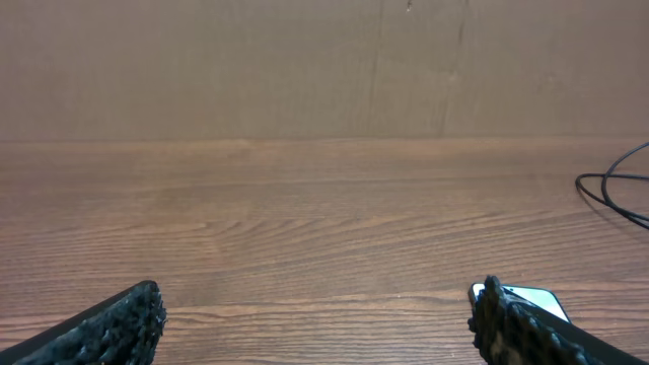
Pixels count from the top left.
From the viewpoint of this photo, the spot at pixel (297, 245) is 36.2 cm away.
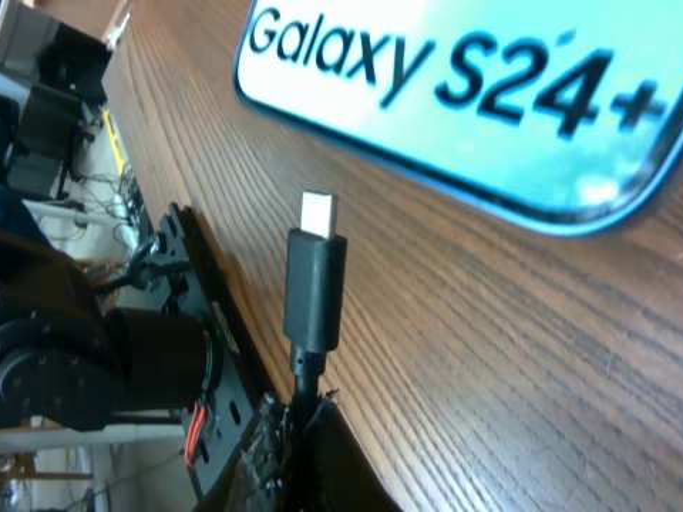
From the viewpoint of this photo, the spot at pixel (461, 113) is 5.5 cm away.
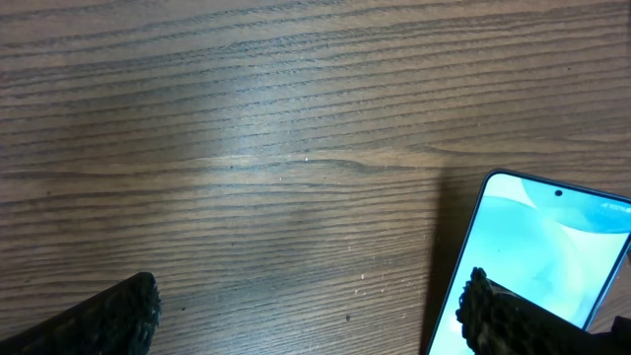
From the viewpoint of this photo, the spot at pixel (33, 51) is 14.2 cm away.
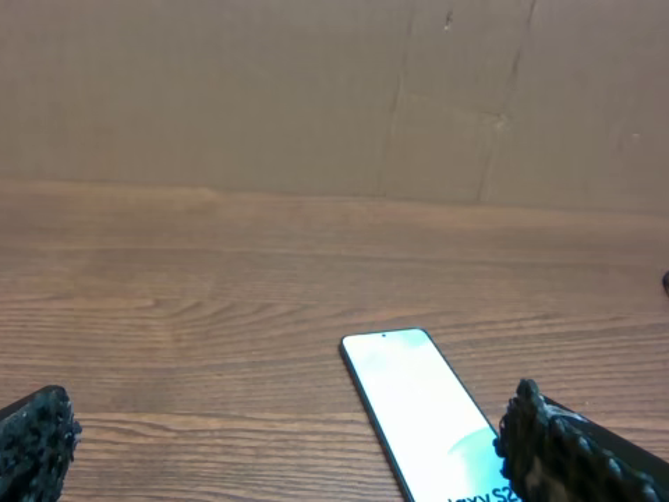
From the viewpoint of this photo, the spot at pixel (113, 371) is 30.7 cm away.
